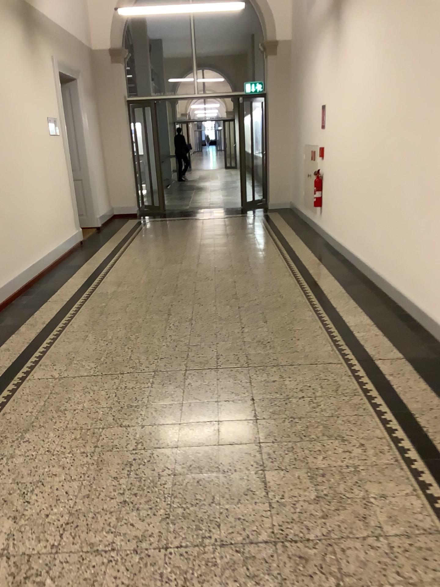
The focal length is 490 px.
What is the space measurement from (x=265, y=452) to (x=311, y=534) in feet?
1.72

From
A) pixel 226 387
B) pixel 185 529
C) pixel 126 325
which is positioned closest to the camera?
pixel 185 529

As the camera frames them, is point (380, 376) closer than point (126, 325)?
Yes

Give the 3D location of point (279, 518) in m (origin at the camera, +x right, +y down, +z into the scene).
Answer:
(0.23, 0.87, 1.88)

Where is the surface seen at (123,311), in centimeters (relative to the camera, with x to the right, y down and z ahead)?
(-84, 17, 423)

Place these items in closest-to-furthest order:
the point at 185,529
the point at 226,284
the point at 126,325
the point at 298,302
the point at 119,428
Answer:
the point at 185,529 → the point at 119,428 → the point at 126,325 → the point at 298,302 → the point at 226,284

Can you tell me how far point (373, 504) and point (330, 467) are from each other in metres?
0.26

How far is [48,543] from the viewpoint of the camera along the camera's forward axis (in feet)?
5.99

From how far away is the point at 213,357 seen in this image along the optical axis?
329 cm

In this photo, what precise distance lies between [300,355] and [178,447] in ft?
3.99

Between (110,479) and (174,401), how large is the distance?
0.68 metres

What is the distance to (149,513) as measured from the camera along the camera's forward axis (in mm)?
1943

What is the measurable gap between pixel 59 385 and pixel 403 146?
3.09 m

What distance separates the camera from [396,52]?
392 centimetres

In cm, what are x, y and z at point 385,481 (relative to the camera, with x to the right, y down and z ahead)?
(69, 79, 205)

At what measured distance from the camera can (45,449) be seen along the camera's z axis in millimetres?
2389

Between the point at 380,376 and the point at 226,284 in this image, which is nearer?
the point at 380,376

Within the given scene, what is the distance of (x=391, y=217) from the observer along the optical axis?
13.7 feet

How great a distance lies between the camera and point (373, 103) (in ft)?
14.8

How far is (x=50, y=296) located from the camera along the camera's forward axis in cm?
478

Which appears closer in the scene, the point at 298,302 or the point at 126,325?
the point at 126,325

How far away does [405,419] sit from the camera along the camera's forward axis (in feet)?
8.07

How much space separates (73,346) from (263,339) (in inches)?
54.8
